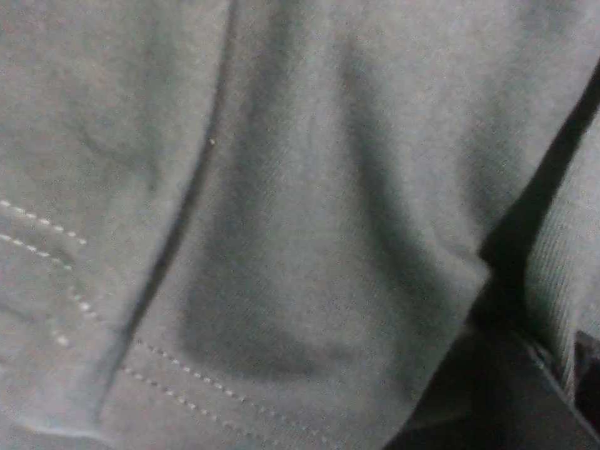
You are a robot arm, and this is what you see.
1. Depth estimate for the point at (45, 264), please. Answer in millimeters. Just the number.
110
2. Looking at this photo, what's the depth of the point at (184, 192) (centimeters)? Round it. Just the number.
11
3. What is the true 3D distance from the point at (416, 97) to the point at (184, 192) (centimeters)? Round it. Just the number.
5
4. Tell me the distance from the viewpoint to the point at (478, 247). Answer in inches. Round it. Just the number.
4
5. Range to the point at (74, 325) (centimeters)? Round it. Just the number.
11
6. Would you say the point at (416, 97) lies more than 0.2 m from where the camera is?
no
